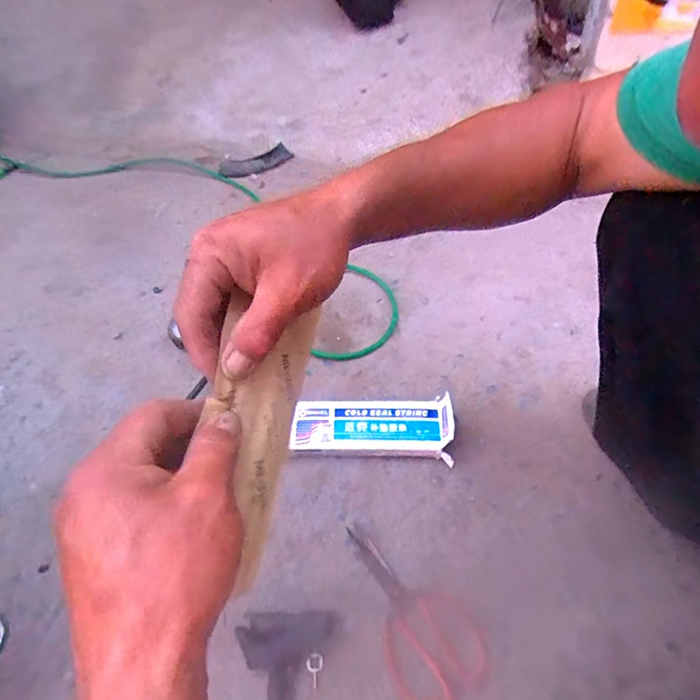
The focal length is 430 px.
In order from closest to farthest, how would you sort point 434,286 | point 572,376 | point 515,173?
point 515,173 → point 572,376 → point 434,286

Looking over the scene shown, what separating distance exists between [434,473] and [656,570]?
0.28m

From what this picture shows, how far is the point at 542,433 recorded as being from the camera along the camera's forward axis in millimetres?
617

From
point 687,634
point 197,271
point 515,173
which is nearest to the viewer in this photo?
point 197,271

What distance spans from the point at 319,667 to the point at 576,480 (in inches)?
15.72

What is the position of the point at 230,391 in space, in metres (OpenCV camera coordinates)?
(-0.069, 0.024, 0.246)

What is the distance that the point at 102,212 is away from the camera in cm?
94.9

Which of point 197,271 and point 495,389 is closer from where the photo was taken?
point 197,271

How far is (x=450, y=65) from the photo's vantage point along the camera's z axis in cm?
107.5

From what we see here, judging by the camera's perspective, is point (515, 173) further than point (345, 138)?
No

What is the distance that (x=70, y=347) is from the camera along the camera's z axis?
0.77 meters

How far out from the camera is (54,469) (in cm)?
64.6

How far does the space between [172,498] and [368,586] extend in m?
0.42

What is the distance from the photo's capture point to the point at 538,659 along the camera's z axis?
0.48 metres

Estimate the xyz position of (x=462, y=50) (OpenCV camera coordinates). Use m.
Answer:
(0.291, -0.774, 1.104)

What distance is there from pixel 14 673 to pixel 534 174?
30.51 inches

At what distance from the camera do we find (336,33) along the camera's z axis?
1.08m

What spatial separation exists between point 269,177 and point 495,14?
76.4 cm

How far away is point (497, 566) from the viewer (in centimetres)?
52.8

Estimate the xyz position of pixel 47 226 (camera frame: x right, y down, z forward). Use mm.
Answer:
(-655, -266, 923)

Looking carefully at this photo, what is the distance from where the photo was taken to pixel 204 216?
1002mm

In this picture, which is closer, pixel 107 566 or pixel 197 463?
pixel 107 566

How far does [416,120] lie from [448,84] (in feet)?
0.44
